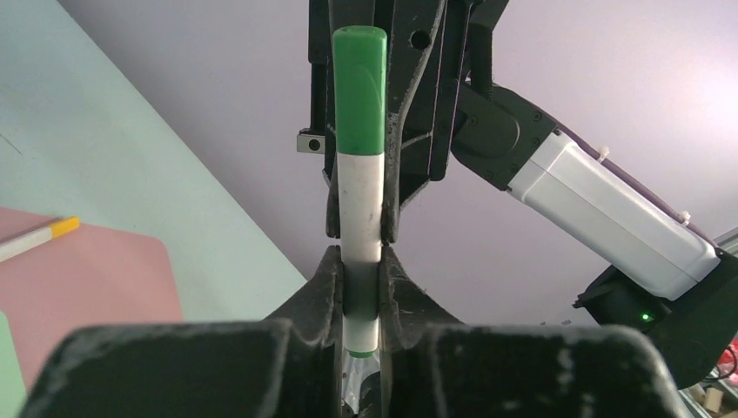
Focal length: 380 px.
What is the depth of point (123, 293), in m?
0.352
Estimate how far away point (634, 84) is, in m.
0.549
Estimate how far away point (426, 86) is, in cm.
16.9
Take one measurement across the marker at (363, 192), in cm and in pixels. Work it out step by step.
Real size ≈ 1.2 cm
Opposite edges: (338, 192), (382, 192)
Apparent size = 382 − 338 = 44 px
